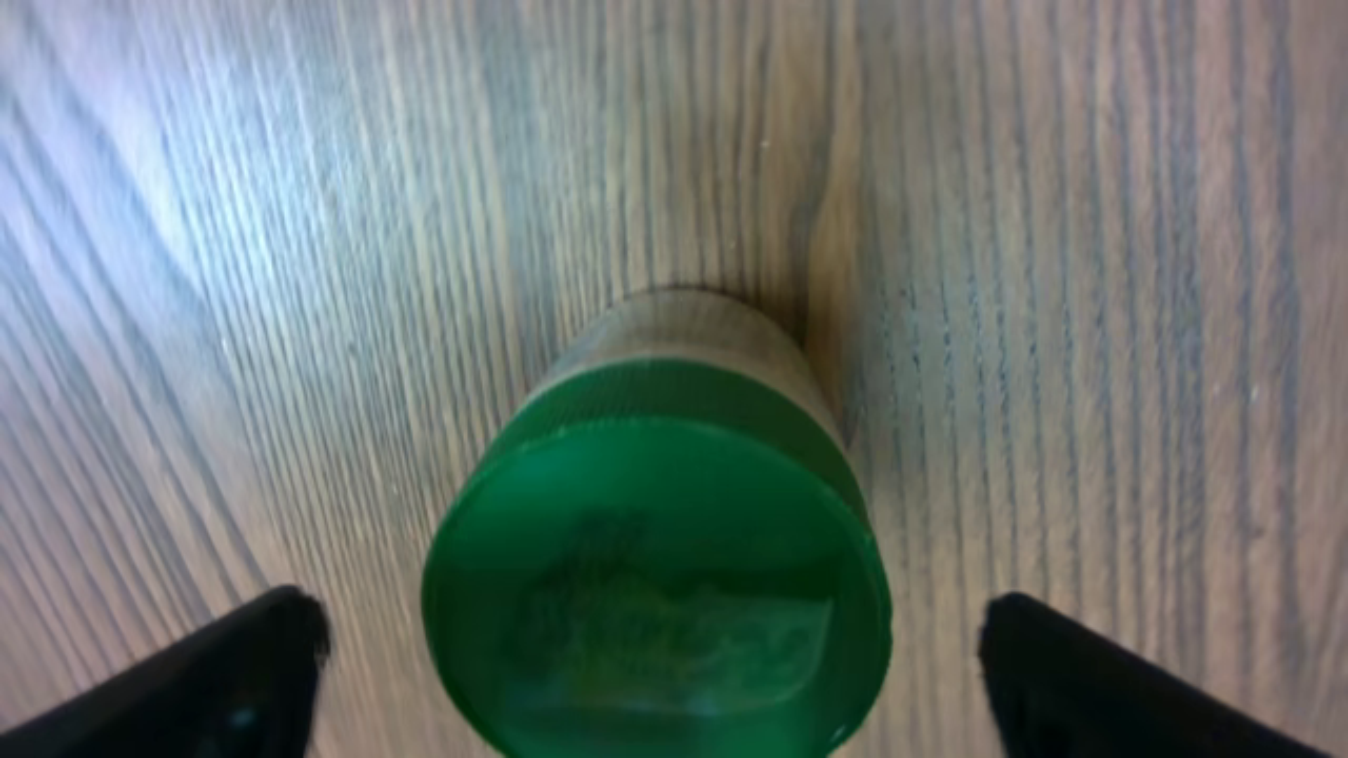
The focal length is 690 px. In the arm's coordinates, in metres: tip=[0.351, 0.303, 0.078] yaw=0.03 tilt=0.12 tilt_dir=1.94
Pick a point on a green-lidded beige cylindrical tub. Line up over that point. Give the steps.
Green-lidded beige cylindrical tub: at (658, 590)
Spot straight below the gripper: (666, 626)
Gap right in the picture ≈ -0.001 m
Gap up in the picture ≈ 0.008 m
Picture right, in the arm's axes = (cos(yaw), sin(yaw)) = (cos(0.03), sin(0.03)) = (1.000, 0.030)
Picture up, in the arm's axes = (-sin(yaw), cos(yaw)) = (-0.030, 1.000)
Move = gap right * picture right + gap up * picture up = -0.001 * (1.000, 0.030) + 0.008 * (-0.030, 1.000) = (-0.001, 0.008) m
Goal = tip + move = (0.351, 0.303) + (-0.001, 0.008) = (0.350, 0.311) m
Length of the move = sqrt((-0.001)^2 + 0.008^2) = 0.008 m
Lined up before the move (within 0.02 m)? 0.008 < 0.02, so yes
